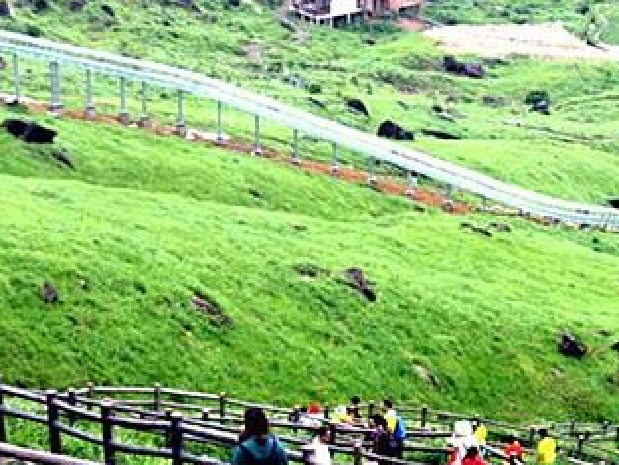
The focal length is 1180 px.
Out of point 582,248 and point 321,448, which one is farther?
point 582,248

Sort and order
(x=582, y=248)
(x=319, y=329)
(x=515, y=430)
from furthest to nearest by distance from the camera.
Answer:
(x=582, y=248), (x=319, y=329), (x=515, y=430)

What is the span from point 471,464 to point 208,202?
40484 mm

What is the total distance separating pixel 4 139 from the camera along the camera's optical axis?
2520 inches

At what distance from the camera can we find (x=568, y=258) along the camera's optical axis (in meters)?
69.1

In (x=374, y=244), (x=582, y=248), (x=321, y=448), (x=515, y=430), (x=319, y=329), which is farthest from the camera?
(x=582, y=248)

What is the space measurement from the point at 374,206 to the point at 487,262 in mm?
11735

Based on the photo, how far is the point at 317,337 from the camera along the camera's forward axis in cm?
4644

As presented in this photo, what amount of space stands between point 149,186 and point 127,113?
635 inches

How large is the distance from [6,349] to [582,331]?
27.2 m

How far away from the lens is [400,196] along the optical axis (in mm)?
76729

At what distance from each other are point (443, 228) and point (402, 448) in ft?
142

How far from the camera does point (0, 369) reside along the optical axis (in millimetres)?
36665

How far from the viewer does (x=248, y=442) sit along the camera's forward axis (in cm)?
1386

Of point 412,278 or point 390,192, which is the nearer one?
point 412,278

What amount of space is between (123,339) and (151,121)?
131 feet

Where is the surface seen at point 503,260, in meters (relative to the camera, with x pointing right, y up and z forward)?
(10.66, -1.51, 64.63)

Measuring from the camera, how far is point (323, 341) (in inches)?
1824

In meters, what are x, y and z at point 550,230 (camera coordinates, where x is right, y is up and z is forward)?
(15.98, 0.15, 77.71)

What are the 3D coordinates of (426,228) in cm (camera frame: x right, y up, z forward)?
(663, 23, 6705)

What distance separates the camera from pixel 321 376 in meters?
43.9

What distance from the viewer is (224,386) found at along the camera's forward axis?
41.0 meters

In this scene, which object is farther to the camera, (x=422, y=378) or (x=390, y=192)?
(x=390, y=192)
